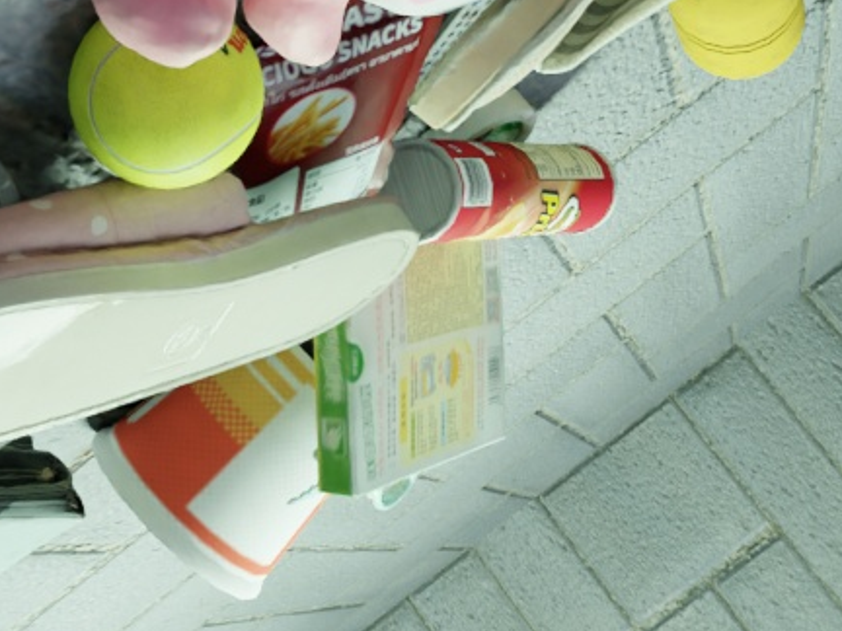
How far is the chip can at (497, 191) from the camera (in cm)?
92.0
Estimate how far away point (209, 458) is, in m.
0.922
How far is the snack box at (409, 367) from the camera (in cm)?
93.2
